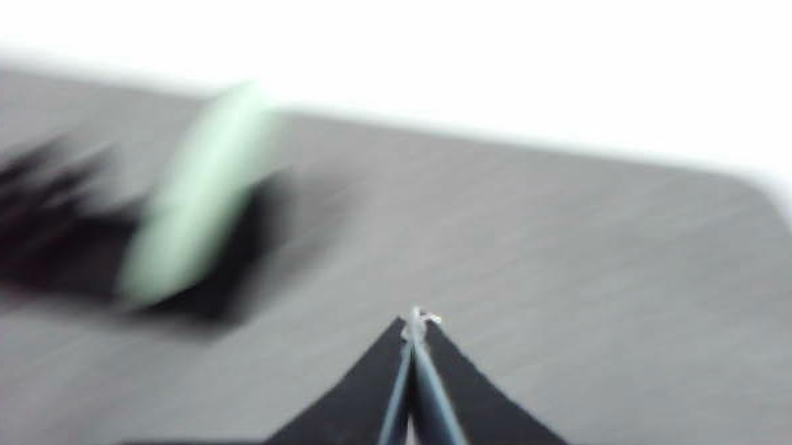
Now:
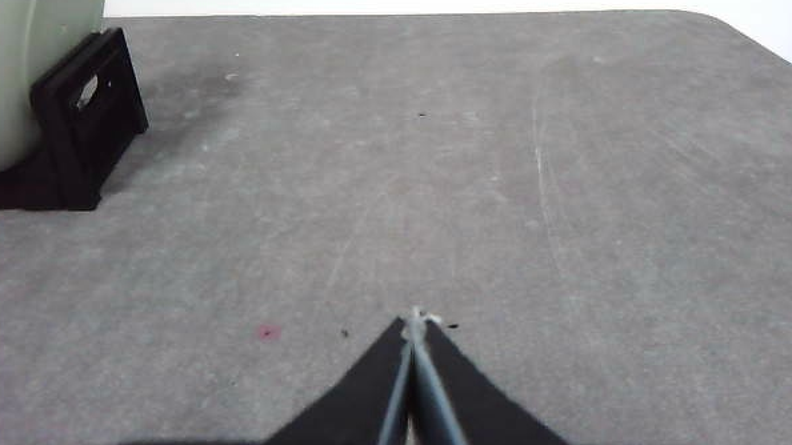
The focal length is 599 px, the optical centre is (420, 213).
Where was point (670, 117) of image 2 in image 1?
[722, 319]
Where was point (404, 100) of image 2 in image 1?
[493, 249]
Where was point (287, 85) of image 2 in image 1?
[397, 211]
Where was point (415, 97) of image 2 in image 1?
[503, 247]
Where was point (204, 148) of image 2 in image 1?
[327, 276]
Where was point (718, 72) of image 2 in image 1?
[778, 269]
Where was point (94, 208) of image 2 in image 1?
[242, 329]
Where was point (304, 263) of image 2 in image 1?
hidden
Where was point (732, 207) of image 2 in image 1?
[752, 440]
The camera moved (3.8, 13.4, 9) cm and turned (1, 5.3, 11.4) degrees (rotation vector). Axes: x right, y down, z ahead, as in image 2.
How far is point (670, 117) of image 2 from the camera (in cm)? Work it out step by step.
In image 1: (722, 319)
Lens distortion: small
With the camera's turn undone = (722, 319) rotated by (-1, -5.3, -11.4) degrees = (671, 271)
Disparity in y = 271 - 117 = 154 px
Pixels from centre = 271 - 213 = 58 px
Depth = (focal length * move down - pixels from centre * move ahead) / disparity = (599 * 13.4 - 58 * 9) / 154 = (8026.6 - 522) / 154 = 7504.6 / 154 = 48.7 cm
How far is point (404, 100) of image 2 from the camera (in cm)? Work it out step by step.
In image 1: (493, 249)
Lens distortion: small
With the camera's turn undone = (493, 249) rotated by (-1, -5.3, -11.4) degrees = (444, 250)
Disparity in y = 250 - 100 = 150 px
Pixels from centre = 250 - 213 = 37 px
Depth = (focal length * move down - pixels from centre * move ahead) / disparity = (599 * 13.4 - 37 * 9) / 150 = (8026.6 - 333) / 150 = 7693.6 / 150 = 51.3 cm
